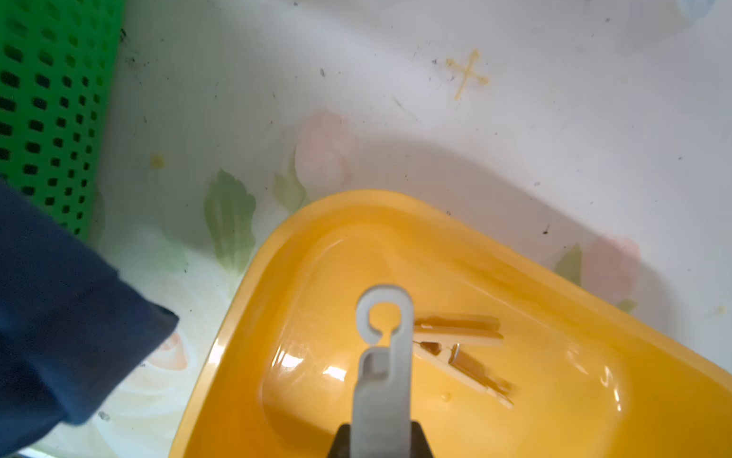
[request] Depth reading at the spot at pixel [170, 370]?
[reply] roughly 18.2 centimetres
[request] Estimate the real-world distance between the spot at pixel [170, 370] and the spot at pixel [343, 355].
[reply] roughly 9.9 centimetres
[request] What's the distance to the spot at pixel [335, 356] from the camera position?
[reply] roughly 18.3 centimetres
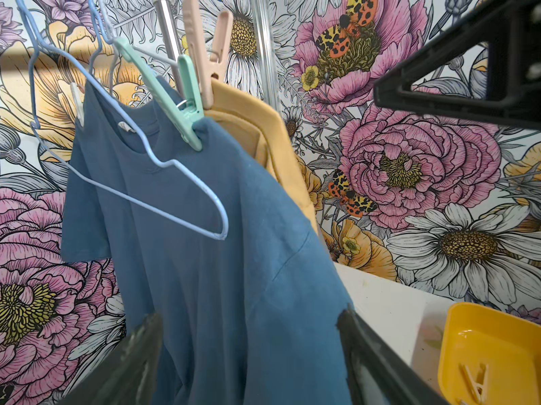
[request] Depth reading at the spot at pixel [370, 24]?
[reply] roughly 53.2 centimetres
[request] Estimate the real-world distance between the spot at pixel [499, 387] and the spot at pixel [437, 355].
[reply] roughly 8.9 centimetres
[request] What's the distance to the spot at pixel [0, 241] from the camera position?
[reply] roughly 31.8 centimetres
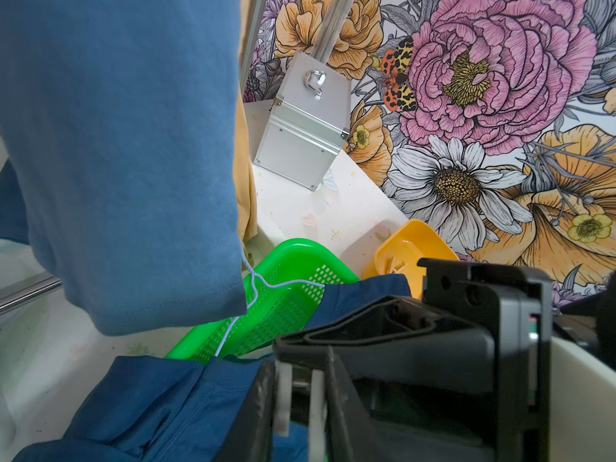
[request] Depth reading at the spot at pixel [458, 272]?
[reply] roughly 13.2 centimetres
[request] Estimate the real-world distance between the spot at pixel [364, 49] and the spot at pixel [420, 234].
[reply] roughly 48.1 centimetres
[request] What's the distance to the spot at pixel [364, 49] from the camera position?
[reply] roughly 69.8 centimetres
